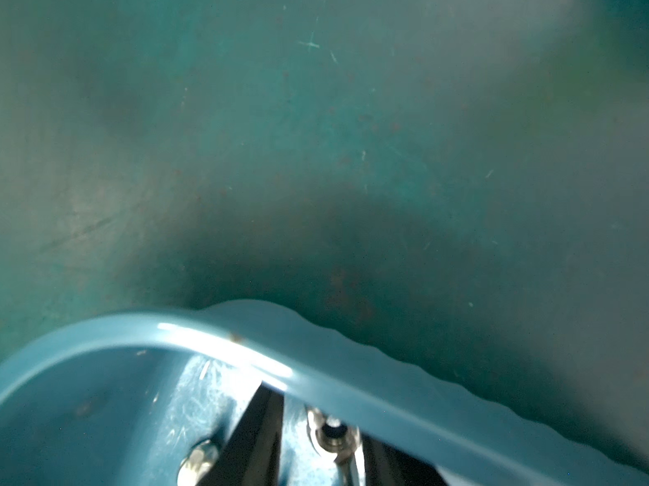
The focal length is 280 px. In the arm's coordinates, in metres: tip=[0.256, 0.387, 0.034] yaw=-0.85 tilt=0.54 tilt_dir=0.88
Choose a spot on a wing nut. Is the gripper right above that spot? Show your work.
Wing nut: at (330, 435)
Going straight down, the gripper lands at: (318, 370)
Gap right in the image ≈ 0.006 m
Gap up in the image ≈ -0.019 m
Image right, in the arm's axes = (cos(yaw), sin(yaw)) = (cos(-0.85), sin(-0.85)) = (0.660, -0.751)
Image up, in the arm's axes = (-sin(yaw), cos(yaw)) = (0.751, 0.660)
Move = gap right × image right + gap up × image up = 0.006 × (0.660, -0.751) + (-0.019) × (0.751, 0.660) = (-0.010, -0.017) m
Target = tip + move = (0.256, 0.387) + (-0.010, -0.017) = (0.246, 0.370) m
Distance to move = √((-0.010)² + (-0.017)²) = 0.01972 m
Lined up (within 0.02 m)? 0.01972 < 0.02, so yes
